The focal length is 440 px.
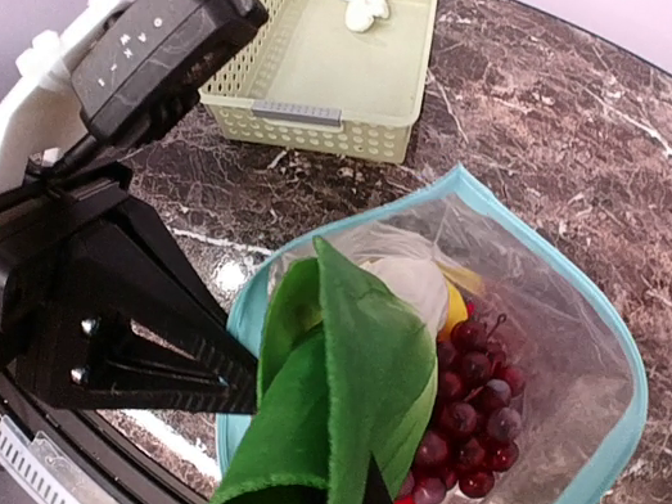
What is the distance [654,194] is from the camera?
0.40 m

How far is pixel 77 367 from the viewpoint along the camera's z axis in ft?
0.39

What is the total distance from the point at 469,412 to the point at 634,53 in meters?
0.60

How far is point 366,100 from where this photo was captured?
45.9 centimetres

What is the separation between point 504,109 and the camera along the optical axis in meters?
0.45

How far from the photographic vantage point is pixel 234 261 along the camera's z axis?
1.333ft

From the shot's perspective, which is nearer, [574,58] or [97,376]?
[97,376]

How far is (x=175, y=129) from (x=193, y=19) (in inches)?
16.58

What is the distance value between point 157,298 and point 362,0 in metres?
0.49

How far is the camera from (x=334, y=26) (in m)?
0.51

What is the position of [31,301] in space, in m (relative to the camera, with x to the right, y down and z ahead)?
(-0.079, 0.013, 0.095)

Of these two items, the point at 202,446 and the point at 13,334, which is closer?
the point at 13,334

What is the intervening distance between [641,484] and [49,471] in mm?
565

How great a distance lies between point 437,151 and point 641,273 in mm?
249

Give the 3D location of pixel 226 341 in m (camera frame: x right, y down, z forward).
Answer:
(-0.033, 0.027, 0.131)

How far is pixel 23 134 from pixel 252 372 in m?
0.10

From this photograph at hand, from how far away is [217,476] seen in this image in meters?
0.33

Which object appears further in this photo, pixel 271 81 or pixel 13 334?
pixel 271 81

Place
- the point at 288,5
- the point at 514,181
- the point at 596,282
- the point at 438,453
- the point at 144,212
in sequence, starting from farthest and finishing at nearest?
the point at 288,5, the point at 514,181, the point at 596,282, the point at 438,453, the point at 144,212

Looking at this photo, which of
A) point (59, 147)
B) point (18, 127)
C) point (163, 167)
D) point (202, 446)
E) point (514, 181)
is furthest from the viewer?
point (163, 167)

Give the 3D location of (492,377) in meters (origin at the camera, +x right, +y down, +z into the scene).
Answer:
(0.094, 0.076, 0.247)

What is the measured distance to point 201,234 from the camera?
1.375 ft

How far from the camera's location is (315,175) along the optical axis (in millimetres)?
434
